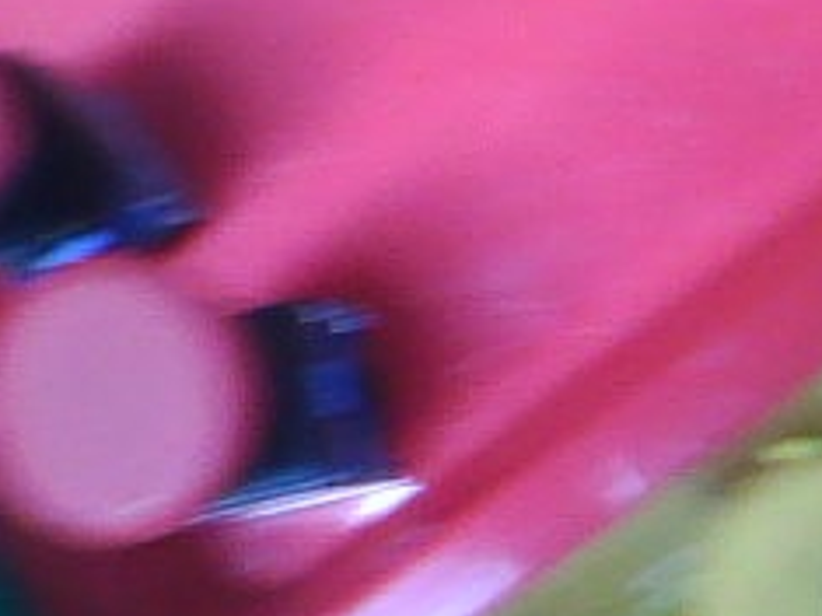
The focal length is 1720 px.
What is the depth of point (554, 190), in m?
0.29
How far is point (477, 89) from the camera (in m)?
0.30
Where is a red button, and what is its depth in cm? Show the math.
Location: (127, 390)
Edges: (35, 525), (187, 303)
Apparent span = √((187 - 35)² + (525 - 303)²) = 269 px
Physical span ≈ 3.6 cm
Distance = focal length · physical span / apparent span = 1720 · 3.6 / 269 = 23.0 cm
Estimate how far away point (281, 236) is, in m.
0.30
